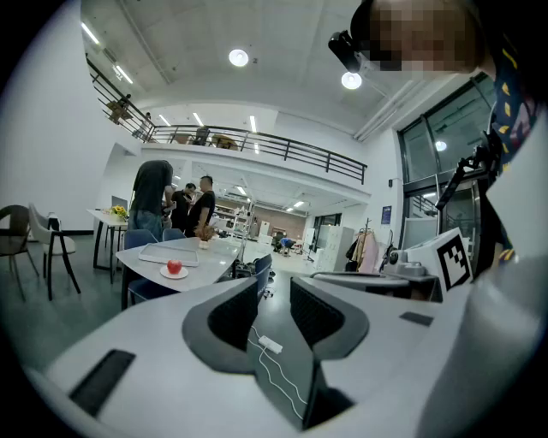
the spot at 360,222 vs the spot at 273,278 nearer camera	the spot at 273,278
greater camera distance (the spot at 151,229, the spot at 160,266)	the spot at 151,229
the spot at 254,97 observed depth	3.13 meters
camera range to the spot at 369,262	2.38 meters
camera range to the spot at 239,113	3.91 meters
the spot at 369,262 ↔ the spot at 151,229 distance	3.73 meters
